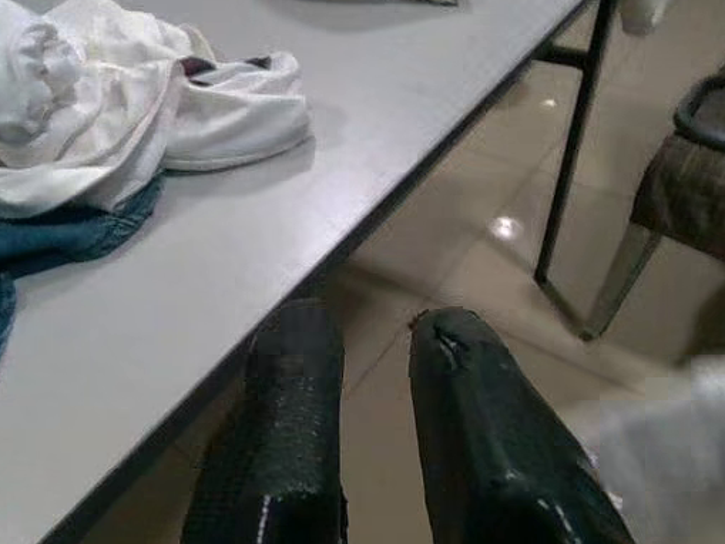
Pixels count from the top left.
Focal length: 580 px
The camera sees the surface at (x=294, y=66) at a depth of 14.5 inches.
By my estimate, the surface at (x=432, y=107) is 15.9 inches from the camera.
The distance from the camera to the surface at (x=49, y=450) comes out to 8.8 inches.
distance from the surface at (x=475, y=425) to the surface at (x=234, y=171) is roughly 12.1 inches
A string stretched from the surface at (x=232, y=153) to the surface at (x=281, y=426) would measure 11.8 inches.
